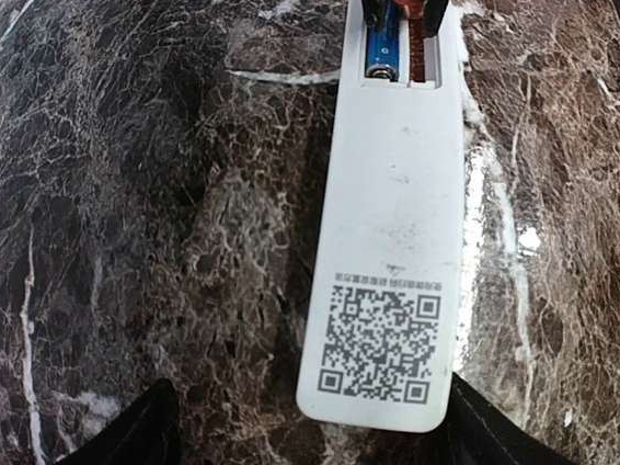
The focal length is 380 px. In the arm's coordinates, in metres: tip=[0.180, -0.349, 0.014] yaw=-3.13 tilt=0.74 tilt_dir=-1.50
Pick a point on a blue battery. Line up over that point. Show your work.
Blue battery: pixel (381, 43)
Where the gripper would land: (307, 402)
Gap right in the picture ≈ 0.024 m
Gap up in the picture ≈ 0.098 m
Picture right, in the arm's axes = (cos(yaw), sin(yaw)) = (cos(-3.13), sin(-3.13)) = (-1.000, -0.012)
Picture up, in the arm's axes = (-sin(yaw), cos(yaw)) = (0.012, -1.000)
Move = gap right × picture right + gap up × picture up = 0.024 × (-1.000, -0.012) + 0.098 × (0.012, -1.000) = (-0.023, -0.098) m
Goal = tip + move = (0.180, -0.349) + (-0.023, -0.098) = (0.157, -0.447) m
Length of the move = √((-0.023)² + (-0.098)²) = 0.101 m
Lined up already (within 0.02 m)? 0.101 ≥ 0.02, so no
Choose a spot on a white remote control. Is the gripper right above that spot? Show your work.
White remote control: pixel (385, 299)
Where the gripper would land: (307, 402)
Gap right in the picture ≈ 0.018 m
Gap up in the picture ≈ 0.027 m
Picture right, in the arm's axes = (cos(yaw), sin(yaw)) = (cos(-3.13), sin(-3.13)) = (-1.000, -0.012)
Picture up, in the arm's axes = (-sin(yaw), cos(yaw)) = (0.012, -1.000)
Move = gap right × picture right + gap up × picture up = 0.018 × (-1.000, -0.012) + 0.027 × (0.012, -1.000) = (-0.018, -0.027) m
Goal = tip + move = (0.180, -0.349) + (-0.018, -0.027) = (0.162, -0.376) m
Length of the move = √((-0.018)² + (-0.027)²) = 0.032 m
Lined up (within 0.02 m)? 0.032 ≥ 0.02, so no
